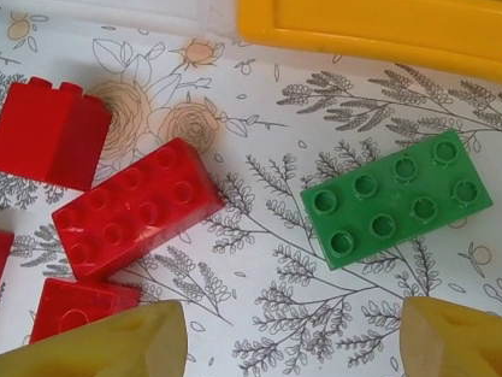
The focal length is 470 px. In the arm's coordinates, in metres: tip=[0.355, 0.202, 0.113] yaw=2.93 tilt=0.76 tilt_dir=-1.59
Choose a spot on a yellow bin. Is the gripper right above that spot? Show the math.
Yellow bin: at (381, 22)
Spot straight below the gripper: (335, 304)
Offset right in the image ≈ 0.024 m
Offset up in the image ≈ 0.098 m
Image right, in the arm's axes = (cos(yaw), sin(yaw)) = (cos(2.93), sin(2.93)) = (-0.978, 0.210)
Image up, in the arm's axes = (-sin(yaw), cos(yaw)) = (-0.210, -0.978)
Move = offset right · image right + offset up · image up = 0.024 · (-0.978, 0.210) + 0.098 · (-0.210, -0.978) = (-0.044, -0.091) m
New position = tip + move = (0.355, 0.202) + (-0.044, -0.091) = (0.311, 0.111) m
Distance to move = √((-0.044)² + (-0.091)²) = 0.101 m
Lined up (within 0.02 m)? 0.101 ≥ 0.02, so no
